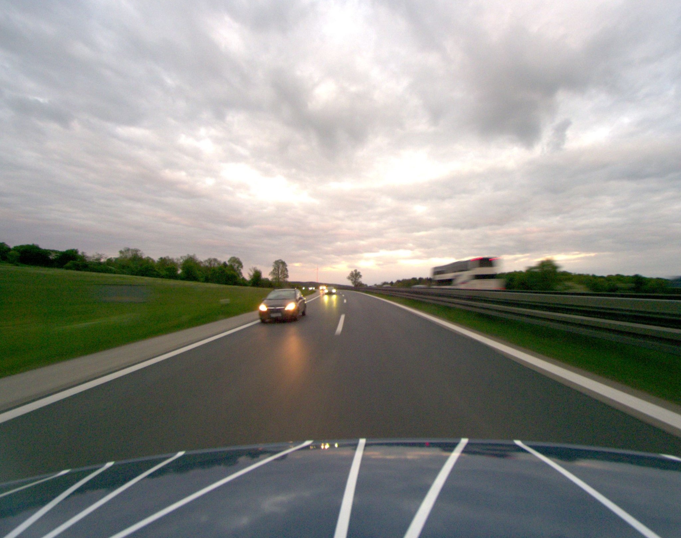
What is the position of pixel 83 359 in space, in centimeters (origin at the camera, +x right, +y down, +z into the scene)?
(-639, 229, 797)

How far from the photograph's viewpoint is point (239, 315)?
59.1ft

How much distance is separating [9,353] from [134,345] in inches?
97.9

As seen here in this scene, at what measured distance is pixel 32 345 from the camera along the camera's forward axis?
8.39m

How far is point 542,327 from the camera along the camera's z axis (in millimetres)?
6383

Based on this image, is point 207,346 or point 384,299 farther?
point 384,299

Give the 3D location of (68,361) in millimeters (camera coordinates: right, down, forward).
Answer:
(-6443, 2229, 7628)

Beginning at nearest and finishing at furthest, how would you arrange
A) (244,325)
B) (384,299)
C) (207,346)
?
1. (207,346)
2. (244,325)
3. (384,299)

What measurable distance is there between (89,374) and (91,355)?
84.9 inches

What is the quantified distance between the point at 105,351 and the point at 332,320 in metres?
8.30

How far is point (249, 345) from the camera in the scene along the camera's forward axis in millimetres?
8918

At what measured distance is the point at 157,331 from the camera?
37.3ft

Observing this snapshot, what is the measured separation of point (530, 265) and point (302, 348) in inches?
1400

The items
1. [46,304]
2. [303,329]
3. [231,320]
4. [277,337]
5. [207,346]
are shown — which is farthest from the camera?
[46,304]

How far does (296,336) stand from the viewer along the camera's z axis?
1017cm

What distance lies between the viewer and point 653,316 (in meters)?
4.07

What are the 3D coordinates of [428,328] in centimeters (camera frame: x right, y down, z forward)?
(313, 211, 1033)

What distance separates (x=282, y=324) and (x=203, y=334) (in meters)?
3.29

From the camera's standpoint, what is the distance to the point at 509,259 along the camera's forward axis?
2502cm

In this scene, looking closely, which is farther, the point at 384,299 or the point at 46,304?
the point at 384,299

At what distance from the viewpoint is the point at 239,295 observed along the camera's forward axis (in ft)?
152

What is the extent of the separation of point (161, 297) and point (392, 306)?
27.2 m

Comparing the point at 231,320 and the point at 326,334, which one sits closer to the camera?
the point at 326,334
